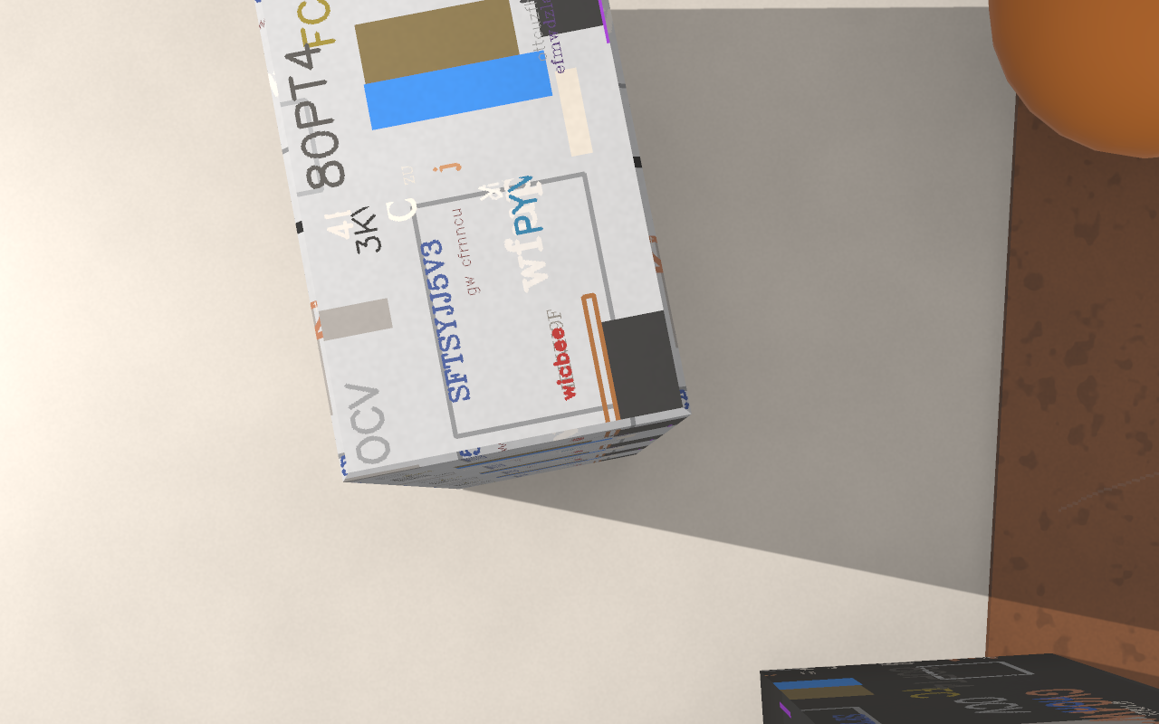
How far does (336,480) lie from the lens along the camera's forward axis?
1.140ft

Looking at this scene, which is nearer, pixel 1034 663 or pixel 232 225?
pixel 1034 663

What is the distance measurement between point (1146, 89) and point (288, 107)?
0.184 meters

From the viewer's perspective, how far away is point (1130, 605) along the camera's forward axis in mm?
343

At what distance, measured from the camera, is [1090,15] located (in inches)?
11.90

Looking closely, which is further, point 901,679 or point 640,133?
point 640,133

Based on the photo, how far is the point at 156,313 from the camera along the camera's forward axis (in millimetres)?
350

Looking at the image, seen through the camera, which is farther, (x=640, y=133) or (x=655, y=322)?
(x=640, y=133)

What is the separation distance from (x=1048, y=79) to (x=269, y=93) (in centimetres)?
15.6

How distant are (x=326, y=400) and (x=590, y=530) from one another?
60 millimetres

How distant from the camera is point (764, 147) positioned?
13.90 inches

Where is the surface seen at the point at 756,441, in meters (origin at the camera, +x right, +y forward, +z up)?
(0.036, 0.348, -0.016)

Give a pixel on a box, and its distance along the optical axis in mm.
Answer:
(473, 235), 176 mm

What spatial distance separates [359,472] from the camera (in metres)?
0.175

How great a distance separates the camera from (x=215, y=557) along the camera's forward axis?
1.136ft

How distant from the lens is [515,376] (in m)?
0.175

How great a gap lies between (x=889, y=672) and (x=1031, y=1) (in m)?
0.128

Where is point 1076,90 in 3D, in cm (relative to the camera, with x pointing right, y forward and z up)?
(9.1, 31.1, 5.0)
